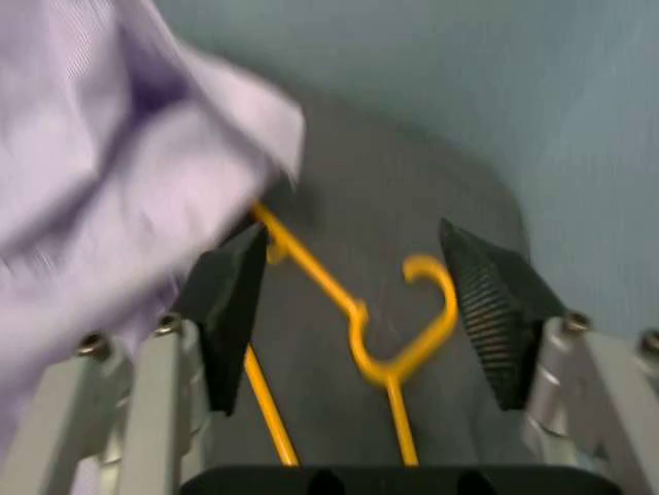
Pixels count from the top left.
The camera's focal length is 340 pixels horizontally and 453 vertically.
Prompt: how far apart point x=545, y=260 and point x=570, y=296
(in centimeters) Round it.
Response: 6

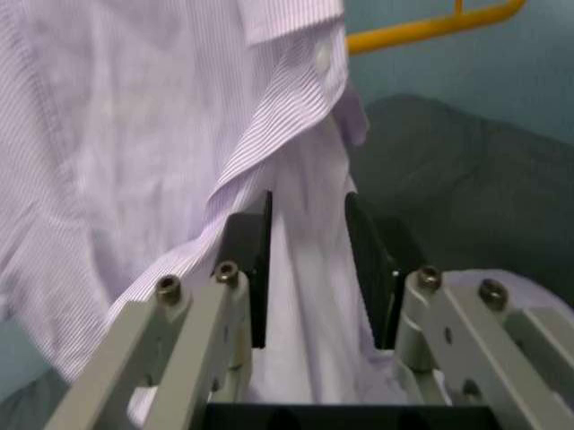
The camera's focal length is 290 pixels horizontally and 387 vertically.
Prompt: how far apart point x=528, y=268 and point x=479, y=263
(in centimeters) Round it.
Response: 5

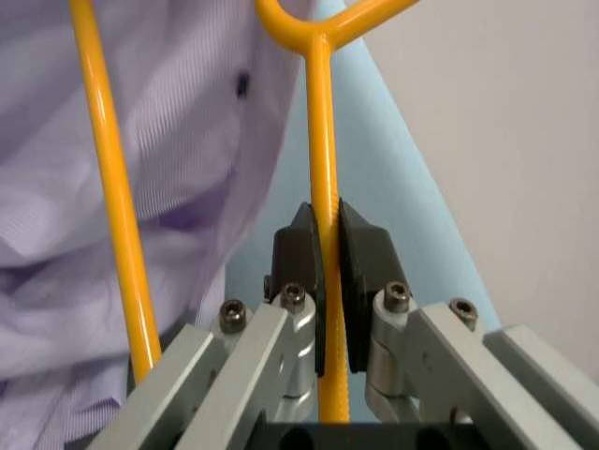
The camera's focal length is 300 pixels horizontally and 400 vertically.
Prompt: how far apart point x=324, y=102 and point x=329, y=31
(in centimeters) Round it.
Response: 2

